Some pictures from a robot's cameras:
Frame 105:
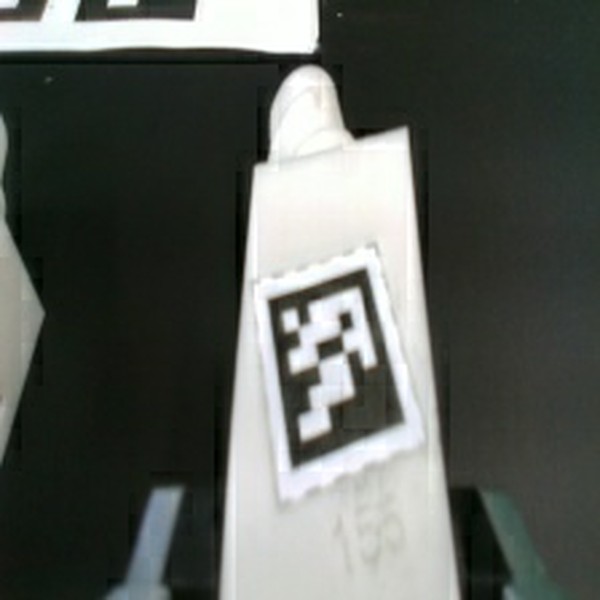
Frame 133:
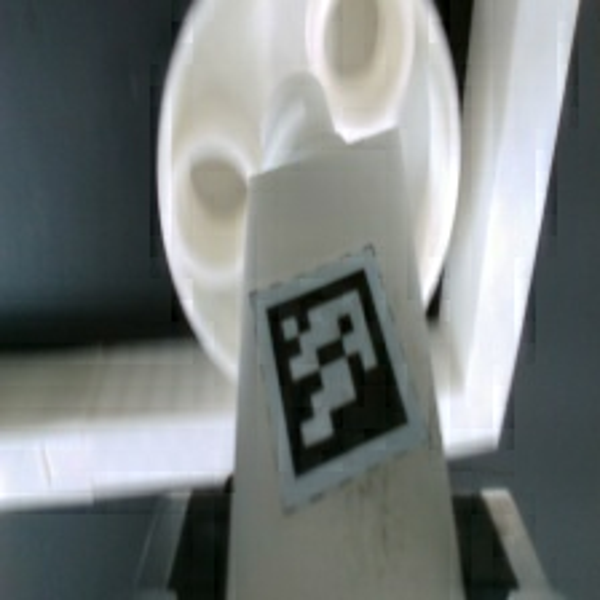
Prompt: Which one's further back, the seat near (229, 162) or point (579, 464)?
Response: point (579, 464)

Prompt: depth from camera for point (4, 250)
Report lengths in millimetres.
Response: 167 millimeters

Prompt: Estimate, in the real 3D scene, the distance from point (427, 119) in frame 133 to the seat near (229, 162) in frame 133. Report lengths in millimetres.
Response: 74 millimeters

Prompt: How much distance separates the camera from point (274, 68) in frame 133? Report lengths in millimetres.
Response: 150 millimeters

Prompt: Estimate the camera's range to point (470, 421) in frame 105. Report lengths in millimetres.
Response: 108 millimeters

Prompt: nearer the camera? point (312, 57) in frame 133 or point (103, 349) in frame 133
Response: point (312, 57) in frame 133

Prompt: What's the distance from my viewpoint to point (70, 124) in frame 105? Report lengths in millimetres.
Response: 145 millimeters

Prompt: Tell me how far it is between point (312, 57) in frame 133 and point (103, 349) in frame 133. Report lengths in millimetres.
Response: 114 millimeters

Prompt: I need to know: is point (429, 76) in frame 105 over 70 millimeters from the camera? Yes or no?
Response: yes

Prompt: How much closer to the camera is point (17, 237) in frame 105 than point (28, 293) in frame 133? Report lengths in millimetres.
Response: 47 millimeters

